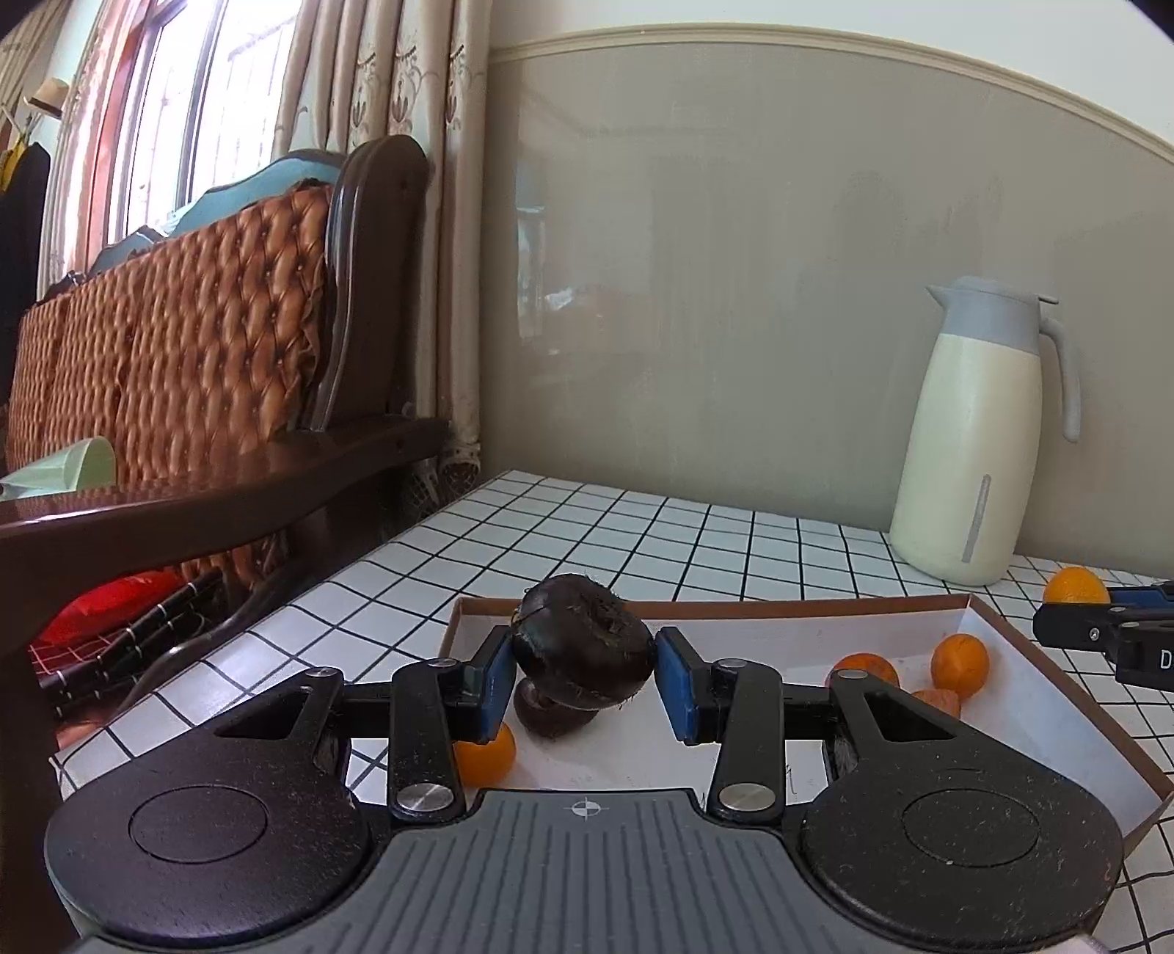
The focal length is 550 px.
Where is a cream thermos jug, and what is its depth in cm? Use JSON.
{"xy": [972, 452], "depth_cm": 37.9}
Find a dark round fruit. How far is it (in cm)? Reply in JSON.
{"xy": [577, 641], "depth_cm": 13.4}
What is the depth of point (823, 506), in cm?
57.2
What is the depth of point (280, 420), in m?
0.49
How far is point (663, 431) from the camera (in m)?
0.61
